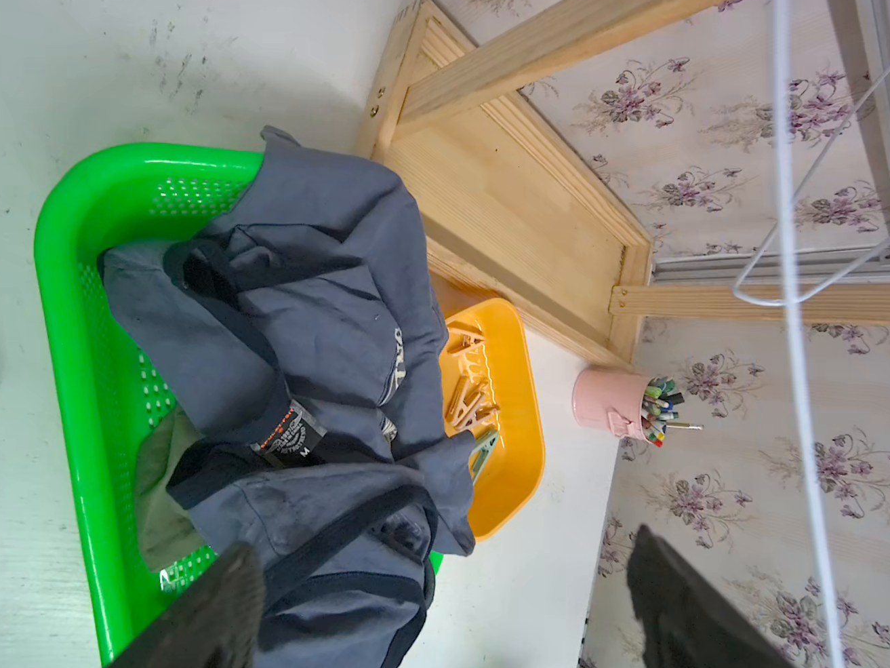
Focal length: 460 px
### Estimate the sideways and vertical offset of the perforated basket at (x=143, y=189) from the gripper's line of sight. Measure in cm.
19.9 cm to the left; 1.7 cm up

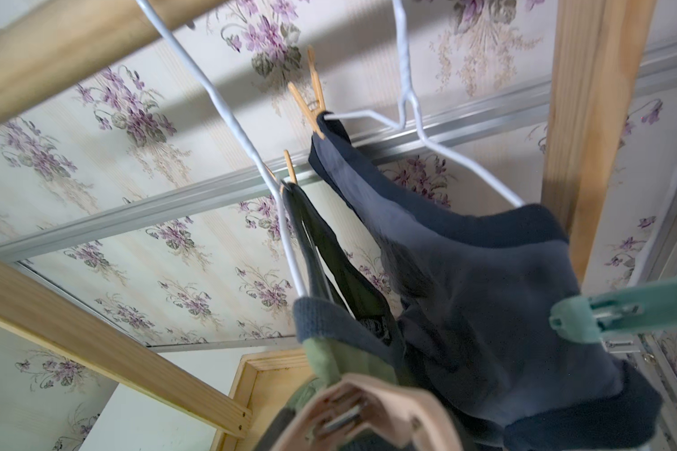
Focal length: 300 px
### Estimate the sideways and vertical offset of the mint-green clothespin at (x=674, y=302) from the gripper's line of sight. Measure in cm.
8.9 cm to the right; 3.7 cm up

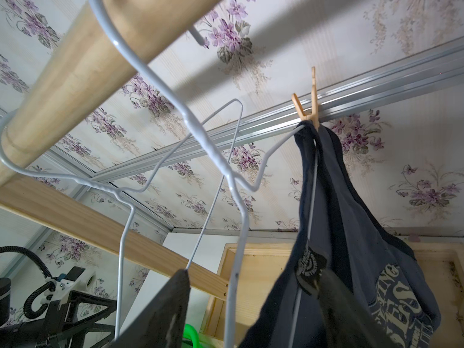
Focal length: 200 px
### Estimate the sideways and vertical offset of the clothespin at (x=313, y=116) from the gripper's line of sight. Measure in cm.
6.9 cm to the right; 3.0 cm up

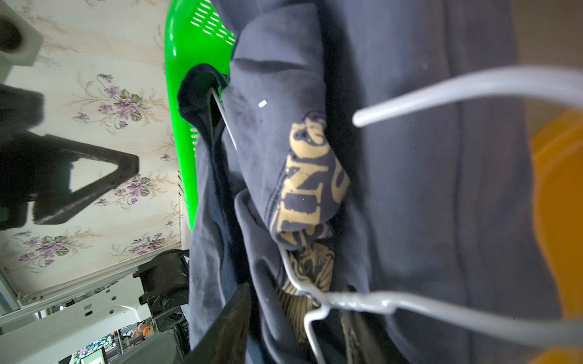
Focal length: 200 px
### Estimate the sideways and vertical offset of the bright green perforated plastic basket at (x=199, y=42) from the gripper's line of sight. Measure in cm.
10.4 cm to the left; 11.4 cm up

